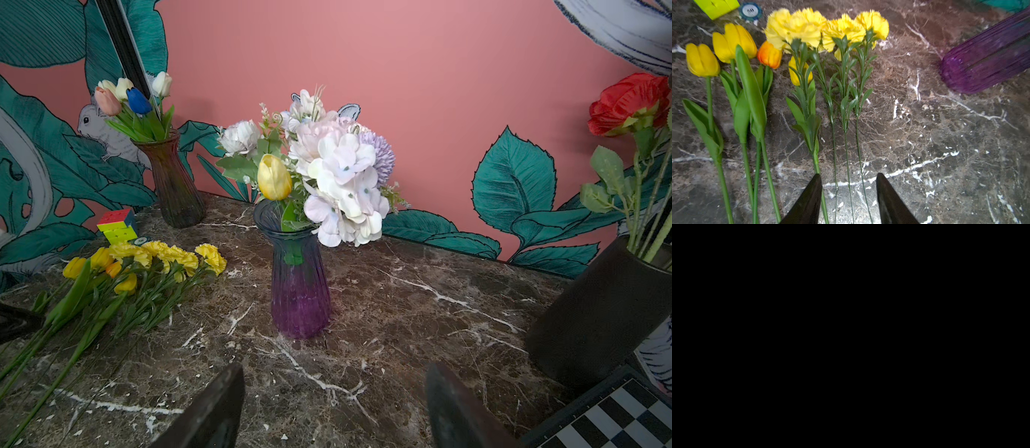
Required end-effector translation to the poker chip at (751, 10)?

Left 18.8 centimetres; up 13.8 centimetres; forward 23.5 centimetres

